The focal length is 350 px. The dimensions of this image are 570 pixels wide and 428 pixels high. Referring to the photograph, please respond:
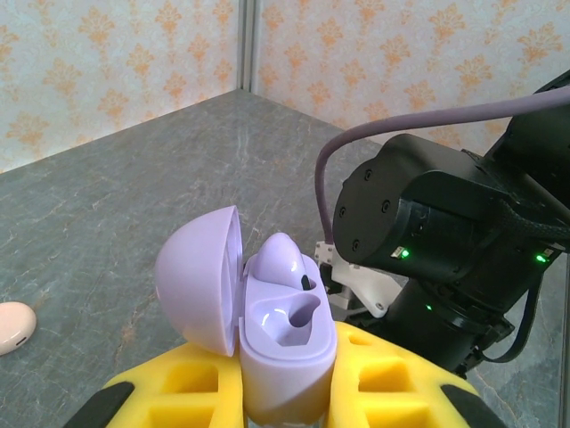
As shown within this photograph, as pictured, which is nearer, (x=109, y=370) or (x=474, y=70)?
(x=109, y=370)

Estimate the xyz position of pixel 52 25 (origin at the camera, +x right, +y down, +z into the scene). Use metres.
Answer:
(-0.324, -0.269, 0.493)

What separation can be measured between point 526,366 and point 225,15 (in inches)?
31.00

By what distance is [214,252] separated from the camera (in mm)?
66

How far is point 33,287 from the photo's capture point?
1.174ft

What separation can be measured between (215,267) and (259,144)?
0.591 m

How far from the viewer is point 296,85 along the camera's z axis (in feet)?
2.643

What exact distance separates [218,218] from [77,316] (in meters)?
0.334

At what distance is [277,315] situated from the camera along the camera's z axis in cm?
7.8

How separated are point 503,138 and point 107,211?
1.443 ft

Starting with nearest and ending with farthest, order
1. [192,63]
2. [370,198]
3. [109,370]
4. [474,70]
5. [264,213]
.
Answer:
[370,198]
[109,370]
[264,213]
[474,70]
[192,63]

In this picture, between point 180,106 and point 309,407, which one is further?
point 180,106

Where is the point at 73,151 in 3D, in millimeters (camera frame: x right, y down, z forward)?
(-331, -102, 556)

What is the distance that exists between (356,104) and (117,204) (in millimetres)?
517

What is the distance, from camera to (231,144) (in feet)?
2.054

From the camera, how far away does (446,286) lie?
8.05 inches

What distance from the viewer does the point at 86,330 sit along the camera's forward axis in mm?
329

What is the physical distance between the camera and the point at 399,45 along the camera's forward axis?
0.639 meters

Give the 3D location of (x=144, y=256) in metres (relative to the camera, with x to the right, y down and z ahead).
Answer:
(-0.158, 0.048, 0.407)

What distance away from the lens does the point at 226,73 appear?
0.823 metres

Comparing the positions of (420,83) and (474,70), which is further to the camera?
(420,83)

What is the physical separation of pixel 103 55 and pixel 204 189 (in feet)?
0.953

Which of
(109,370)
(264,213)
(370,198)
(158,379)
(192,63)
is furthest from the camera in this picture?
(192,63)
